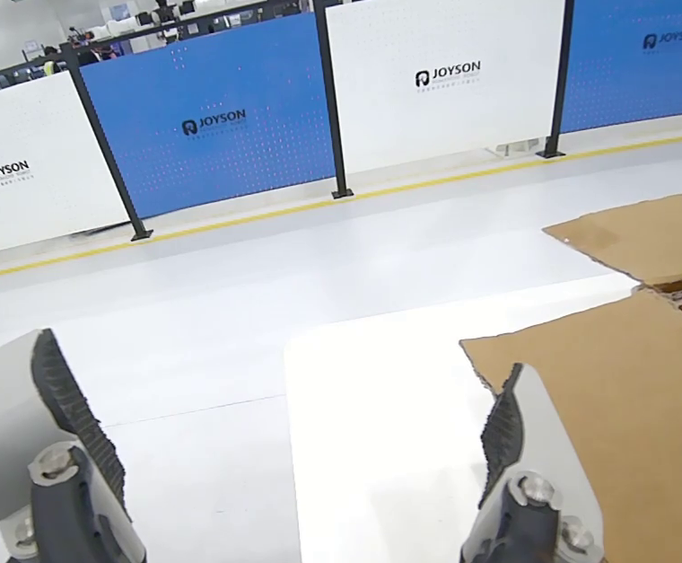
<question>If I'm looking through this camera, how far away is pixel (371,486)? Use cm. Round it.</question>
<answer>Its depth is about 35 cm.</answer>
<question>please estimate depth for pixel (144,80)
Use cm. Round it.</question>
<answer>The camera is 252 cm from pixel (144,80).</answer>
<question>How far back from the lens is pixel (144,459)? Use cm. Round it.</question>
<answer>Its depth is about 121 cm.</answer>
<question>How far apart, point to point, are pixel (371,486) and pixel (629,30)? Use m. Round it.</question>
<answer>About 3.46 m.</answer>
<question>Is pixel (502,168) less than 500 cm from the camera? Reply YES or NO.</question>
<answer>YES</answer>
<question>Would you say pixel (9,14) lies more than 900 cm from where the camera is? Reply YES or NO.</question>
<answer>NO</answer>
